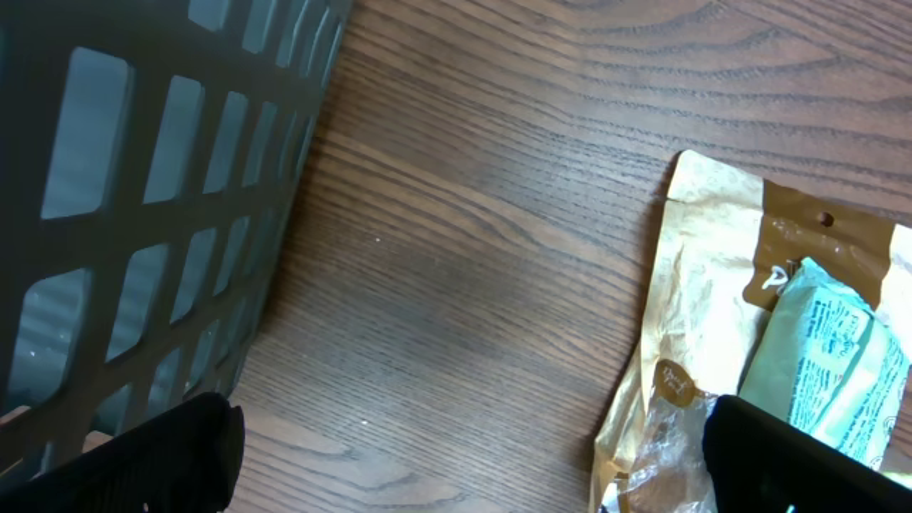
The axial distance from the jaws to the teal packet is 8.2 centimetres.
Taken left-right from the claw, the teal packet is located 15.7 centimetres to the right.
